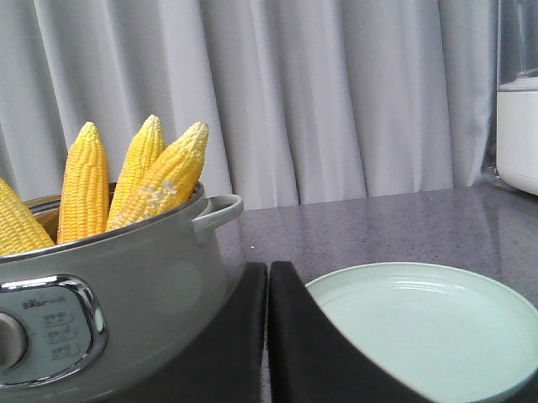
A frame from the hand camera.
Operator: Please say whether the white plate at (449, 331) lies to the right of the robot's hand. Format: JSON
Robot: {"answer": true}
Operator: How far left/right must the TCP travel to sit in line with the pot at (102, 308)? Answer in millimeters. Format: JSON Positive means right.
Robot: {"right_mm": -115}
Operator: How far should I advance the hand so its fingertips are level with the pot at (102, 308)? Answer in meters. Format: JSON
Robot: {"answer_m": 0.142}
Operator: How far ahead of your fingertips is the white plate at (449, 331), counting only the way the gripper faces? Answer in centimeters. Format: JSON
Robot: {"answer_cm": 17.3}
